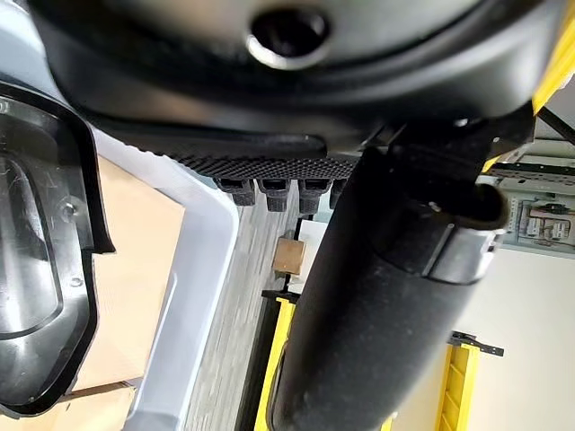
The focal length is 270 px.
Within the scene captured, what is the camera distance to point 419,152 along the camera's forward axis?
0.183 ft

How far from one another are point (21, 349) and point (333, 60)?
390mm

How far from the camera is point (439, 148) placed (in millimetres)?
55

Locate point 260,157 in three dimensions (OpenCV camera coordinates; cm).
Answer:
(-1.1, -1.8, 7.1)

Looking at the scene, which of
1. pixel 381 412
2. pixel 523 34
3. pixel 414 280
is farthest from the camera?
pixel 381 412

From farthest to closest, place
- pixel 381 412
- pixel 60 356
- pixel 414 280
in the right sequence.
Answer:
pixel 60 356
pixel 381 412
pixel 414 280

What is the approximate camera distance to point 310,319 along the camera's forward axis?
0.085m

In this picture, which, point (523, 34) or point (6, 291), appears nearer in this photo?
point (523, 34)

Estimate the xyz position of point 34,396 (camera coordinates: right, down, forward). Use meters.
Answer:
(-0.284, 0.181, 0.281)

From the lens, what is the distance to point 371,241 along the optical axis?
0.063 meters

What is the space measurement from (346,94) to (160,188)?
1.468 ft

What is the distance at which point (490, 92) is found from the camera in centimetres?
4.6

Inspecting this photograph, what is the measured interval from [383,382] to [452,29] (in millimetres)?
83

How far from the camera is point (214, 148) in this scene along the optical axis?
2.49 inches

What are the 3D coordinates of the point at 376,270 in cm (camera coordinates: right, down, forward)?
(1.8, 1.1, 6.5)

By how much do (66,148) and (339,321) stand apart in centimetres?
33.8

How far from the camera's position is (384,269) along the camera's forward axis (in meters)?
0.064

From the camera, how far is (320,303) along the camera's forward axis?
8.0 centimetres

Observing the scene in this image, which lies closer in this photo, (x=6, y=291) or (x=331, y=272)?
(x=331, y=272)

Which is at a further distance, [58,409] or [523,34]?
[58,409]

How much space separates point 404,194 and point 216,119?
4.2 centimetres

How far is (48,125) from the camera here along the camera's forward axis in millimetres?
256

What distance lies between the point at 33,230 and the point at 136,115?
1.005ft
